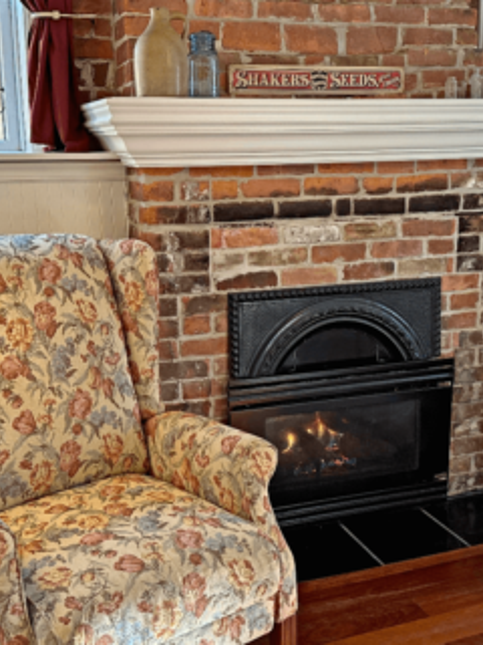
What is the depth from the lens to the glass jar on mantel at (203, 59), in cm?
247.5
